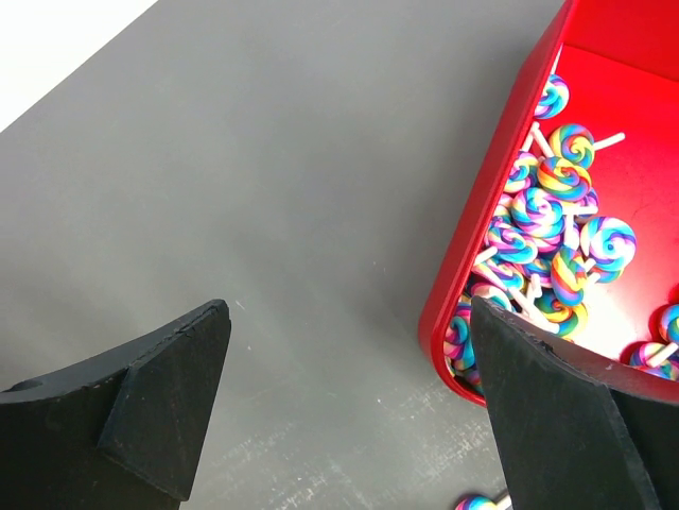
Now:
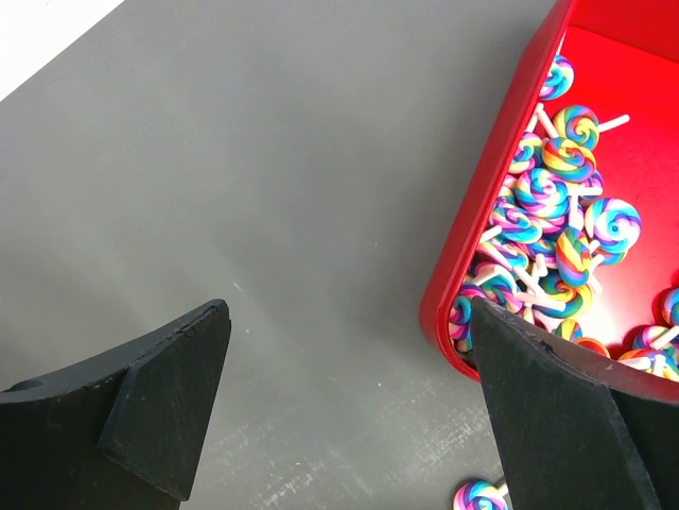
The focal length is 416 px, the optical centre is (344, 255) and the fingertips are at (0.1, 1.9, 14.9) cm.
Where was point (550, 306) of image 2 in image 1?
[544, 327]
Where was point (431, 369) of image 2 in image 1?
[430, 385]
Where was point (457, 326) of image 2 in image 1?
[454, 346]
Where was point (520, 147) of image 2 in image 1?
[516, 166]
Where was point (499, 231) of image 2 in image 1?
[494, 251]
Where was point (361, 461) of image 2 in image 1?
[361, 476]
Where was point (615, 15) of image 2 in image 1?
[609, 36]
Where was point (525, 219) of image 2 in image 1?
[521, 239]
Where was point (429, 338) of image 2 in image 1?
[427, 354]
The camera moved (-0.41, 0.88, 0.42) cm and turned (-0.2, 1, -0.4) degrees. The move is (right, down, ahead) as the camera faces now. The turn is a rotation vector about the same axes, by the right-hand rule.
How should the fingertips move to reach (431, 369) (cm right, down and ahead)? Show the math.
In image 1: (430, 385)
Lens distortion: small
Without the rotation = (430, 385) rotated by (0.2, -1, 0.4) degrees = (421, 384)
Parallax in y = 384 − 369 = 15 px
Pixels from centre = 384 − 255 = 129 px
Depth = (focal length × move down − pixels from centre × move ahead) / parallax = (416 × 0.88 − 129 × 0.42) / 15 = (366.08 − 54.18) / 15 = 311.9 / 15 = 20.8 cm
Right of the camera = (x − centre x) × depth / focal length = (431 − 344) × 20.8 / 416 = 4.4 cm
Down from the camera = (y − centre y) × depth / focal length = (369 − 255) × 20.8 / 416 = 5.7 cm
From the fingertips = (right, down, depth) − fingertips = (4.4, 5.7, 20.8) − (0.1, 1.9, 14.9) = (4.3, 3.8, 5.9) cm
If I closed now, would that point be between the fingertips? no
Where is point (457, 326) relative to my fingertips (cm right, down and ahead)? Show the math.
In image 1: (454, 346)
Lens distortion: small
Without the rotation = (454, 346) rotated by (0.2, -1, 0.4) degrees = (446, 345)
Parallax in y = 345 − 326 = 19 px
Pixels from centre = 345 − 255 = 90 px
Depth = (focal length × move down − pixels from centre × move ahead) / parallax = (416 × 0.88 − 90 × 0.42) / 19 = (366.08 − 37.8) / 19 = 328.28 / 19 = 17.3 cm
Right of the camera = (x − centre x) × depth / focal length = (457 − 344) × 17.3 / 416 = 4.7 cm
Down from the camera = (y − centre y) × depth / focal length = (326 − 255) × 17.3 / 416 = 3.0 cm
From the fingertips = (right, down, depth) − fingertips = (4.7, 3.0, 17.3) − (0.1, 1.9, 14.9) = (4.6, 1.1, 2.4) cm
If I closed now, would that point be between the fingertips? no
